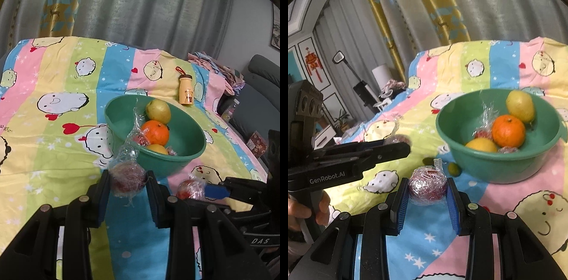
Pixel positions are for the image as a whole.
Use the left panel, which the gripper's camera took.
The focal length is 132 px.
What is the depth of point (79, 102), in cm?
36.1
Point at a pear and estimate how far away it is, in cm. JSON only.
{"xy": [158, 110], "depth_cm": 28.0}
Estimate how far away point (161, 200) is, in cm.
7.7
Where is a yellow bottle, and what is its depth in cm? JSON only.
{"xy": [186, 90], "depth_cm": 50.4}
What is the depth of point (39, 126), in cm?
25.2
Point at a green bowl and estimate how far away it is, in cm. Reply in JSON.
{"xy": [172, 166], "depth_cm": 18.1}
